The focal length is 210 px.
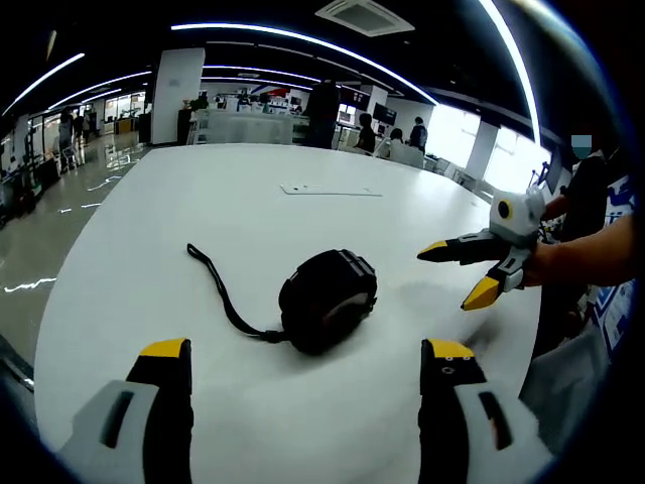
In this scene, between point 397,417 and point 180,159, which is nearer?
point 397,417

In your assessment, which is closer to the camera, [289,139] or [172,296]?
[172,296]

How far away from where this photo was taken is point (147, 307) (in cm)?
16.9

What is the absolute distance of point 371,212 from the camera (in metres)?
0.476

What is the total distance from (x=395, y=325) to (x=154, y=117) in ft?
17.825

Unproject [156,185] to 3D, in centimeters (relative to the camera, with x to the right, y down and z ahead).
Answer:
(-38.0, -14.9, 39.4)

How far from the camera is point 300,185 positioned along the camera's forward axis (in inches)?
20.71

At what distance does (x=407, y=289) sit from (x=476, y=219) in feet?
2.522

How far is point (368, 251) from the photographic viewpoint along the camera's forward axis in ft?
1.111

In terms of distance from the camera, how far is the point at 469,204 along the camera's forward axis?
0.975 metres

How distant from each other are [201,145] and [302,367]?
951mm

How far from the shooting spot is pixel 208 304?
198 mm

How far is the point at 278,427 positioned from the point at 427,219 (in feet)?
1.920

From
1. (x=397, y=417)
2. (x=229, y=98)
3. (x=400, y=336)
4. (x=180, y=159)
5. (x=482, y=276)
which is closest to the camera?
(x=397, y=417)

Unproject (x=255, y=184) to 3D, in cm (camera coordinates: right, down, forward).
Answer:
(-14.1, -15.0, 48.0)

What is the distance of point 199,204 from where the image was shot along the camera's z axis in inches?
14.04

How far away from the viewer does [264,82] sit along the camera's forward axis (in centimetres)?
491.8

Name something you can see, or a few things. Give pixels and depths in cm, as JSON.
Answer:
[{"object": "tape measure", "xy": [330, 299], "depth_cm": 14.9}]
